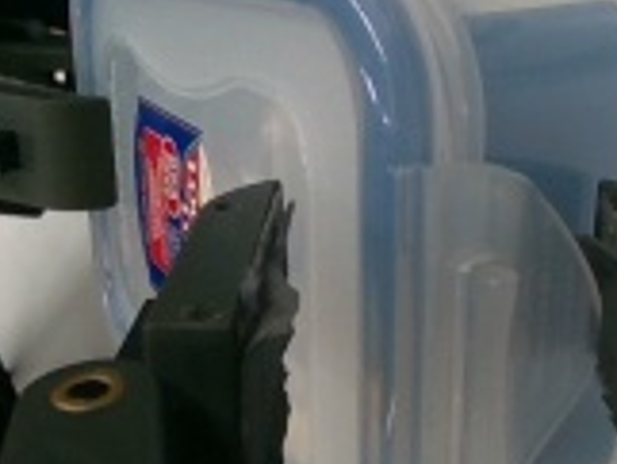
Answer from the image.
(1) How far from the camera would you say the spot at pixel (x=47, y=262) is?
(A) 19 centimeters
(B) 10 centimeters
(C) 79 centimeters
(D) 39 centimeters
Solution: (D)
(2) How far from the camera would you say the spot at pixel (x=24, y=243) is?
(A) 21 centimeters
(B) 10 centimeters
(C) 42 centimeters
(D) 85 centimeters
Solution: (C)
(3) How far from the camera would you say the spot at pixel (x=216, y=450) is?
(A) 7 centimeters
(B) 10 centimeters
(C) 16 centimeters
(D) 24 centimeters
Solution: (A)
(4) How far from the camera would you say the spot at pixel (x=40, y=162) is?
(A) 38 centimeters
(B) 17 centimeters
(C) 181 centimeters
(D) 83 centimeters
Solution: (B)
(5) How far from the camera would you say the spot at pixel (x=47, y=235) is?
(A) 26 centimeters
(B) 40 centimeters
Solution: (B)
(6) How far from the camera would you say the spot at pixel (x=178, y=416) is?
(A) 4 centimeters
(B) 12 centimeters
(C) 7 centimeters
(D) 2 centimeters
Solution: (C)
